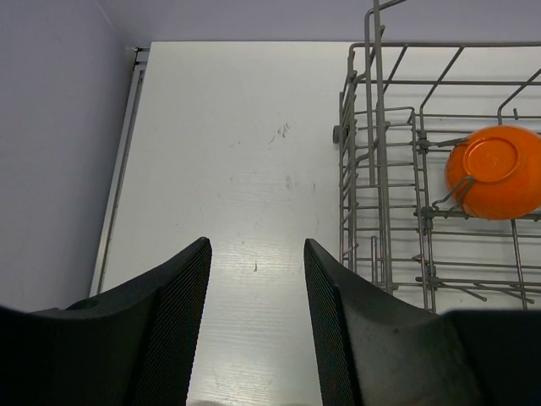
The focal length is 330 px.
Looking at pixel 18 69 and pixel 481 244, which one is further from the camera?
pixel 481 244

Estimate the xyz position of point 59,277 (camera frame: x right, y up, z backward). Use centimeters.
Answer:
(-28.8, -10.0, -45.0)

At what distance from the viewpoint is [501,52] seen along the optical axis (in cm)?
52.2

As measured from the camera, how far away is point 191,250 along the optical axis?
0.125m

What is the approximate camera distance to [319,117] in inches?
20.50

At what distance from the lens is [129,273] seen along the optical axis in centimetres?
47.7

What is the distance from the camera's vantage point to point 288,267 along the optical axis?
462 millimetres

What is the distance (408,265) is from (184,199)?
1.096 ft

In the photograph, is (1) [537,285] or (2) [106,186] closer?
(1) [537,285]

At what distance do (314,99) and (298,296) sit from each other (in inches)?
12.05

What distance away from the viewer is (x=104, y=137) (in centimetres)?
53.6

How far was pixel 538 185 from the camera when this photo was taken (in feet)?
1.153

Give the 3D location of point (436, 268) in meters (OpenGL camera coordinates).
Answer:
(0.226, -0.085, -0.443)

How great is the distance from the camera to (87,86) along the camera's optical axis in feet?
1.619

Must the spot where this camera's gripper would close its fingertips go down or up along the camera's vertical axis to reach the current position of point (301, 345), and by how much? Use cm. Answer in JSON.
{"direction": "down", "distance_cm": 16.7}

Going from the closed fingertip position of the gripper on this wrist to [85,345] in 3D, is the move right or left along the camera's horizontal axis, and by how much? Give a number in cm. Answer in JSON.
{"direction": "left", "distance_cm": 2.3}

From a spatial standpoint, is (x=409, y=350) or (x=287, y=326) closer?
(x=409, y=350)

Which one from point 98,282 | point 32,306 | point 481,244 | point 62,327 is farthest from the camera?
point 98,282

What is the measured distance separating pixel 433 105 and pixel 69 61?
0.536 meters

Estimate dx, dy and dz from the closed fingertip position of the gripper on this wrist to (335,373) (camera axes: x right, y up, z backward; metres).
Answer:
(0.022, -0.024, 0.067)

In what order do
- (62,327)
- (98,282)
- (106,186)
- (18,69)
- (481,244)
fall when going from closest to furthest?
(62,327) → (18,69) → (481,244) → (98,282) → (106,186)

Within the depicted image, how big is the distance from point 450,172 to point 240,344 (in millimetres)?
348

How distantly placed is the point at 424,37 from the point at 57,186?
23.57 inches

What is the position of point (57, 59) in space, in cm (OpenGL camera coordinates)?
(-28.2, 19.4, -43.7)

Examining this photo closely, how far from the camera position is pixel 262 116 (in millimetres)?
530

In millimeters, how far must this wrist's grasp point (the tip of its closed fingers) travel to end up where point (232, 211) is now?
345

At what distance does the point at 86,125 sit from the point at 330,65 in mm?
395
